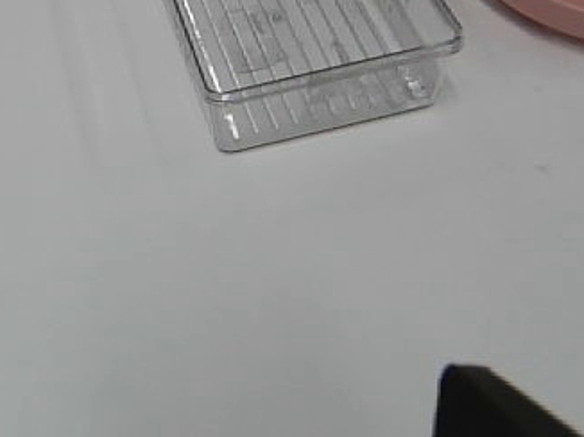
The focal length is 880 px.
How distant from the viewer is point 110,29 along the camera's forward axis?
518mm

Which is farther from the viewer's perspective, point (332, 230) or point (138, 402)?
point (332, 230)

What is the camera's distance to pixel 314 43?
51.4cm

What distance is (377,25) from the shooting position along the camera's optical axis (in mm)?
524

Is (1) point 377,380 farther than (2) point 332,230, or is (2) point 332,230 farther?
(2) point 332,230

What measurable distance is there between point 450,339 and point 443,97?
0.149m

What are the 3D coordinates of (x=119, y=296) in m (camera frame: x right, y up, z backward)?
(-0.081, -0.037, -0.409)

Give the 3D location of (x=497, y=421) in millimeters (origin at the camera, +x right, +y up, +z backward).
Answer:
(23, -23, -104)

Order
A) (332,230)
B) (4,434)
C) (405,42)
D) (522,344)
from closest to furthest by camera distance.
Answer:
1. (4,434)
2. (522,344)
3. (332,230)
4. (405,42)

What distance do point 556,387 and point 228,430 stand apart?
5.47 inches

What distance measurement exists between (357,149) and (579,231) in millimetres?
113

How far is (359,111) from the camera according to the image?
0.473m

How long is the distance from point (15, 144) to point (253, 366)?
0.184 m

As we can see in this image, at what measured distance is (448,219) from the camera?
17.42 inches

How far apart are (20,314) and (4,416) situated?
1.98 inches

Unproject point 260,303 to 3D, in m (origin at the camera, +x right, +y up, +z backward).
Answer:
(-0.015, -0.039, -0.409)

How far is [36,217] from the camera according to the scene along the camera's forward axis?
43.4cm

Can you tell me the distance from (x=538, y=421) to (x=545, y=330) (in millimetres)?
315

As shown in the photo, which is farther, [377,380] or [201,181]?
[201,181]

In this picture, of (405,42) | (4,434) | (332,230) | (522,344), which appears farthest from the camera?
(405,42)

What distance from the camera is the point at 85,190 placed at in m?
0.446

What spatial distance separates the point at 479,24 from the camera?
20.72 inches

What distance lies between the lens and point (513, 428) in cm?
10.2
